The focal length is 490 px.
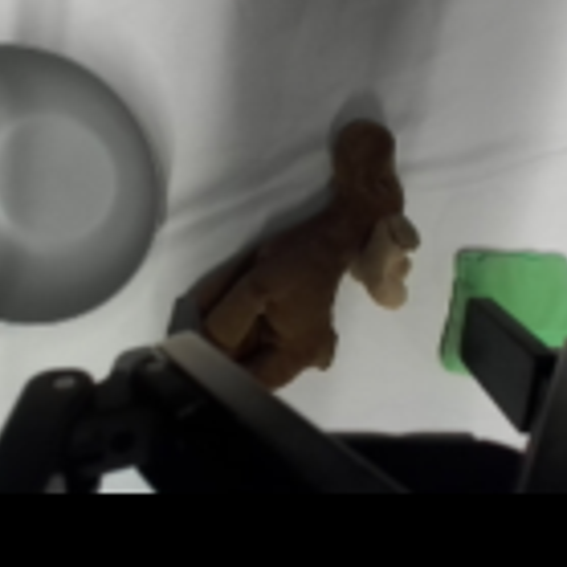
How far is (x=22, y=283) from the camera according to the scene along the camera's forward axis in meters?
0.34

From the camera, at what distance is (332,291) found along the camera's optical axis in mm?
341

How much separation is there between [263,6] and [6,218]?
23.6cm

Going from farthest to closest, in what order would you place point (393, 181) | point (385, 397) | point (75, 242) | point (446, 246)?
point (385, 397), point (446, 246), point (75, 242), point (393, 181)

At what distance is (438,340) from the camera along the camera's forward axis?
403 mm

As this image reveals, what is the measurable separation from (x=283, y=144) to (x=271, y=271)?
94mm

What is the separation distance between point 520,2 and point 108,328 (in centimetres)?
37.4

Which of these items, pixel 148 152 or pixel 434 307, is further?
pixel 434 307

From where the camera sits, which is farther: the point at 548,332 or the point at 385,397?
the point at 385,397

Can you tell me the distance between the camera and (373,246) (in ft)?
1.04

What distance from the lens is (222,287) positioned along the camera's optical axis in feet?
1.16

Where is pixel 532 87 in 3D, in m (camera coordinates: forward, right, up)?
(0.353, 0.173, 0.138)

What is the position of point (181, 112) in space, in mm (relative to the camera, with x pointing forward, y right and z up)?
(334, -72, 121)

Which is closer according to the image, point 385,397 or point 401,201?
point 401,201

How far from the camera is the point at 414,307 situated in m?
0.39

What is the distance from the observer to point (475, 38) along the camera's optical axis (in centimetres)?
34.0

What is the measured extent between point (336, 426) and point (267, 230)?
173 millimetres

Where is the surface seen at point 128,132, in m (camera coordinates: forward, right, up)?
(0.328, -0.108, 0.105)

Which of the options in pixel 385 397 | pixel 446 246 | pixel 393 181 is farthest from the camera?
pixel 385 397

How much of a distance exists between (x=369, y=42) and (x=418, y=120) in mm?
64

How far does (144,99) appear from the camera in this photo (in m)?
0.33

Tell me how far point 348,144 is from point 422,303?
14.6 centimetres

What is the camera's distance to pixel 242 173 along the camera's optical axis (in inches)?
13.80
